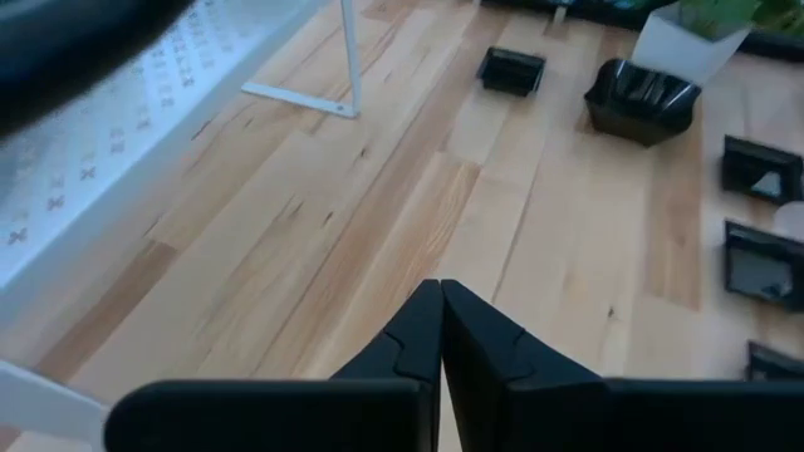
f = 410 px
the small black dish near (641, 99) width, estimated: 89 mm
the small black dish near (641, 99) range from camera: 383 mm
